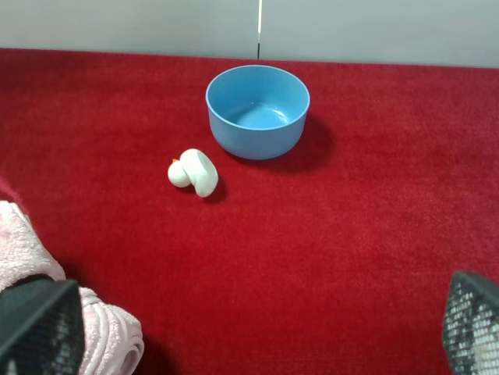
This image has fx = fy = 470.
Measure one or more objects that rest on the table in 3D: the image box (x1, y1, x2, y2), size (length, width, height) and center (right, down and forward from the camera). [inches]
- white toy duck: [168, 148, 218, 198]; [2.0, 1.3, 1.5]; [-2.2, -0.5, 19.1] in

